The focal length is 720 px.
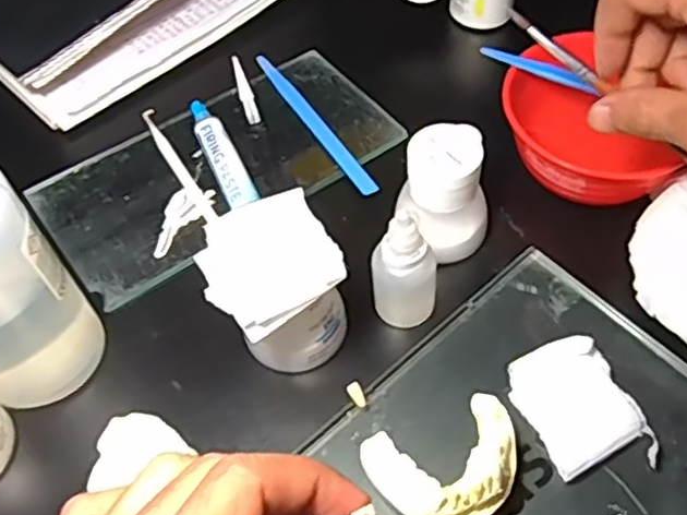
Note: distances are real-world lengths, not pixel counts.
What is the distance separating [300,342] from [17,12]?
0.30 meters

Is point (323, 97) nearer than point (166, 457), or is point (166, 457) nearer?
point (166, 457)

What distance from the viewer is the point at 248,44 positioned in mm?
492

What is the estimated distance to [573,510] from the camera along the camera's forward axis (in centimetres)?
30.0

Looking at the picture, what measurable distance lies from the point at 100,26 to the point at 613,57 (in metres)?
0.30

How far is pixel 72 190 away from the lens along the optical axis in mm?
430

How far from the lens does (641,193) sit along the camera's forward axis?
1.268 feet

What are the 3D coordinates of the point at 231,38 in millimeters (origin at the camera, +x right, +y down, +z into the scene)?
(-74, -147, 495)

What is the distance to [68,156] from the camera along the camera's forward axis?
0.45 m

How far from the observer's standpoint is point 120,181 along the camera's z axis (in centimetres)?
43.1

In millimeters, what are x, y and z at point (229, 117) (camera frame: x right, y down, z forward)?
(-68, -86, 451)

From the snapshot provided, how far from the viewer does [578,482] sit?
1.013ft

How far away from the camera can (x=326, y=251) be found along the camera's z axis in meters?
0.32

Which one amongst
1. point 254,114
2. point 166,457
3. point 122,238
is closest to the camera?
point 166,457

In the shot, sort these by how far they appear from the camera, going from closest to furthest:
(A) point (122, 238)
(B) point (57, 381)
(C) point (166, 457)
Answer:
1. (C) point (166, 457)
2. (B) point (57, 381)
3. (A) point (122, 238)

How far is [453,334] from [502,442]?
71 millimetres

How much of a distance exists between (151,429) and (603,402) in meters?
0.20

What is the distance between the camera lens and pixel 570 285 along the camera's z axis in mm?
367

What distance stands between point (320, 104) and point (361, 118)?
28mm

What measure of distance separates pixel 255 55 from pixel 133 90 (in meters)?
0.08

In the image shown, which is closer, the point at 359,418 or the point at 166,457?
the point at 166,457

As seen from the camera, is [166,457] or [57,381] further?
[57,381]

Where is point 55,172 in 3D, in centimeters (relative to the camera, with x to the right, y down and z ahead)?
(-16.7, -4.9, 44.2)
